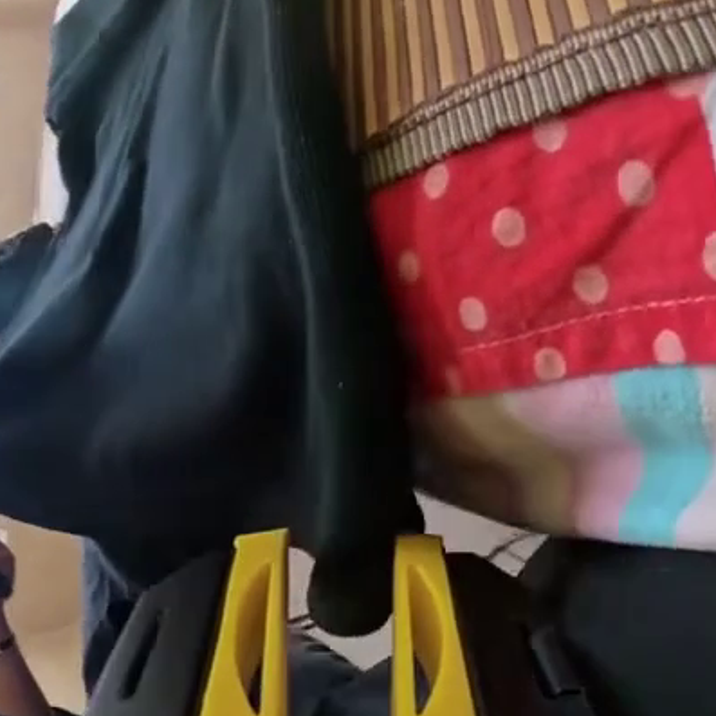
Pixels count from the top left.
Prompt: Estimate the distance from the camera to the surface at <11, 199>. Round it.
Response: ~1.74 m

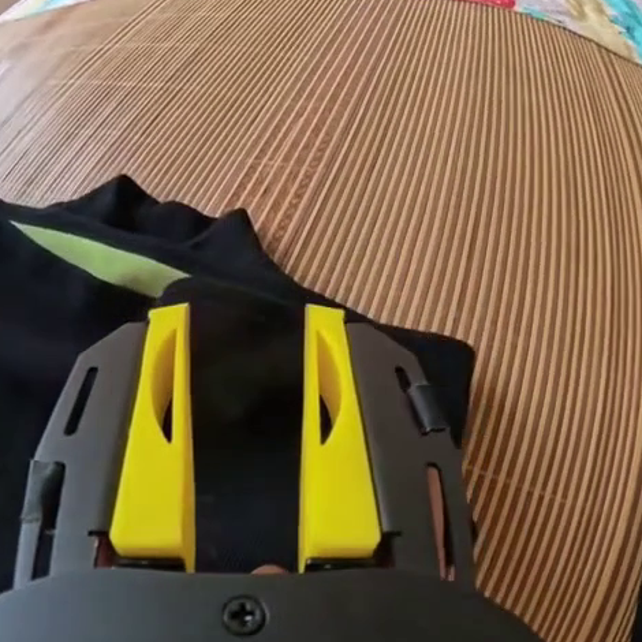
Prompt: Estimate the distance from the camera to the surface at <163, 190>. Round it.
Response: ~0.33 m

